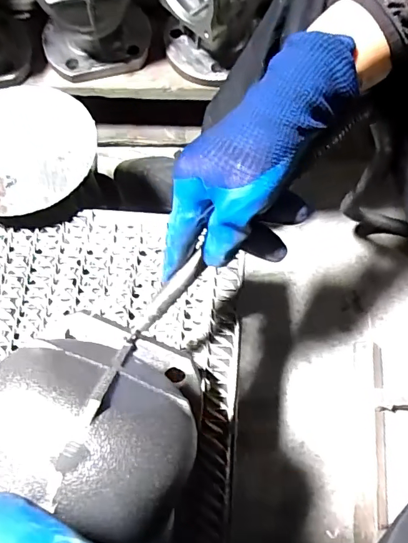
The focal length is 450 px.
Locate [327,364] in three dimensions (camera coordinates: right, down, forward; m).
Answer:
(0.175, 0.133, 0.642)

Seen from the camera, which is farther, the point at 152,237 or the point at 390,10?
the point at 152,237

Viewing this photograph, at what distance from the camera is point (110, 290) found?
0.468 m

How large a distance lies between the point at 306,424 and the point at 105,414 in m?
0.467

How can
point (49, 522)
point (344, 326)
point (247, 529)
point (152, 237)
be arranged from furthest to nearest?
point (344, 326)
point (247, 529)
point (152, 237)
point (49, 522)

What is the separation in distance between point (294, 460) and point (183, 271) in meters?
0.379

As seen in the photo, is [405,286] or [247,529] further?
[405,286]

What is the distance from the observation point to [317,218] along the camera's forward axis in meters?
0.744

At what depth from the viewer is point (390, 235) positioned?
71.7 cm

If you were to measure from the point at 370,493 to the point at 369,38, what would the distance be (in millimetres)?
518

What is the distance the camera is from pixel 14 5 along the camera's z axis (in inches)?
27.19

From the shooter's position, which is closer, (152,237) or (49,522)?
(49,522)

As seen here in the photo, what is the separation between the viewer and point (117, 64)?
0.647 m

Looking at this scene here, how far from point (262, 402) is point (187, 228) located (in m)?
0.379

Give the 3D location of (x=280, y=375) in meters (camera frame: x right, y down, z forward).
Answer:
(0.108, 0.148, 0.640)

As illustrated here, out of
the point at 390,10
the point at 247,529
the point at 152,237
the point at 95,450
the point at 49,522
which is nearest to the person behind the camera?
the point at 49,522

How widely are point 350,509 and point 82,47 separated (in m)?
0.719

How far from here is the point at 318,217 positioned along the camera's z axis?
74.4 cm

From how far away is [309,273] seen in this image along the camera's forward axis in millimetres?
697

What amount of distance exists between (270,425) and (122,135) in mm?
518

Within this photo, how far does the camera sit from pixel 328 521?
0.559 metres

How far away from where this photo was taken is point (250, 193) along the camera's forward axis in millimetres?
281

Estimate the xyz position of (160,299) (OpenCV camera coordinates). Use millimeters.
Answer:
(-34, 22, 347)
